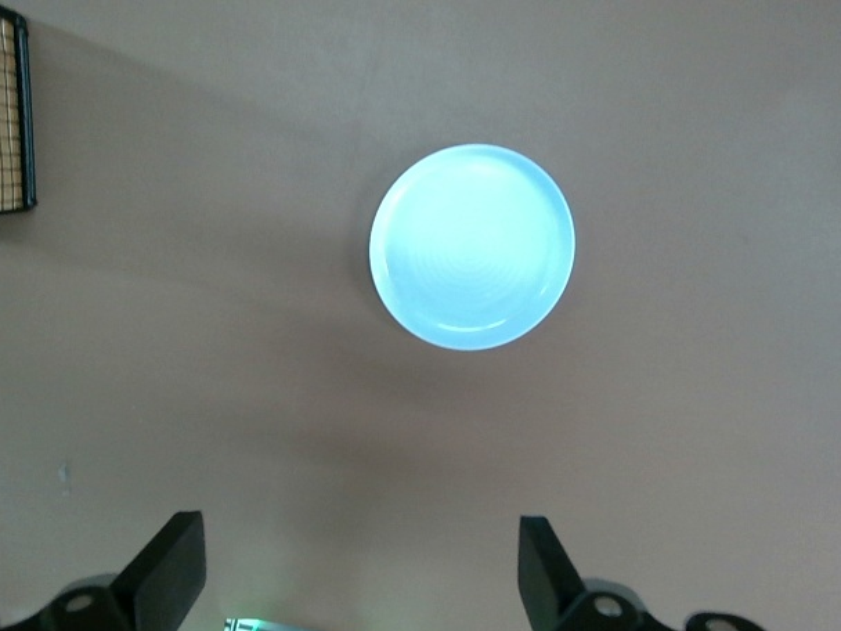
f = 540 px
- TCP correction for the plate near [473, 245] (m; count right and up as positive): (0.080, 0.102)
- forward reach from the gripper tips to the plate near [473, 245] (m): 0.345
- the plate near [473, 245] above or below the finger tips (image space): above
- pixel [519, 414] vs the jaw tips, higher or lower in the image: higher
